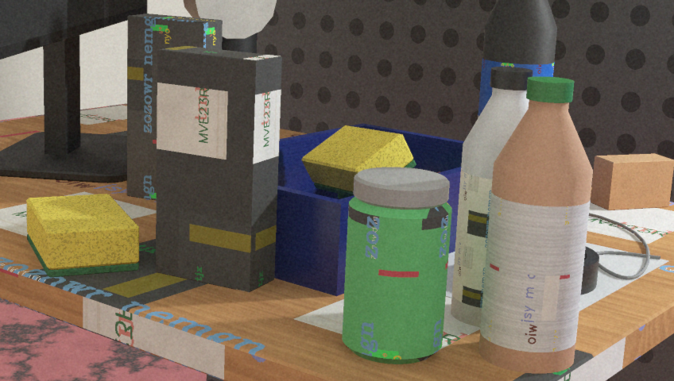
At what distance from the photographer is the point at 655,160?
1.21 meters

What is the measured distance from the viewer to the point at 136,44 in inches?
44.54

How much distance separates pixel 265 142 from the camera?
0.88 meters

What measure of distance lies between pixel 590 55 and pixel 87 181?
66.6cm

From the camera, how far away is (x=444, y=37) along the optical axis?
1.60 metres

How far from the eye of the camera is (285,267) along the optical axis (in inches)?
36.22

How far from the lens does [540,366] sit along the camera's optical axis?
29.74 inches

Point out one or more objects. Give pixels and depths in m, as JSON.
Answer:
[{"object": "sponge", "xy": [354, 156], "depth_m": 1.033}, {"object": "bottle", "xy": [536, 237], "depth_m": 0.735}]

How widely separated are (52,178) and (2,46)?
0.20 metres

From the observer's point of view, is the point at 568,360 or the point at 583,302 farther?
the point at 583,302

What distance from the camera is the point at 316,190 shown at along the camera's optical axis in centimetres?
116.4

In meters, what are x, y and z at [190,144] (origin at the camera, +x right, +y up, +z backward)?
(-0.115, 0.036, -0.889)

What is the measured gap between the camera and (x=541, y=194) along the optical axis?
72.8 centimetres

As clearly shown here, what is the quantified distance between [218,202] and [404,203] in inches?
8.13

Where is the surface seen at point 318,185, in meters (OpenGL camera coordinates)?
(-0.018, 0.005, -1.089)

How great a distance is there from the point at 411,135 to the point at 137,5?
1.759ft

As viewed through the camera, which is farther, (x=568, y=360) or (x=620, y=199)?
(x=620, y=199)

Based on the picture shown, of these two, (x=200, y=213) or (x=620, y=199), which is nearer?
(x=200, y=213)
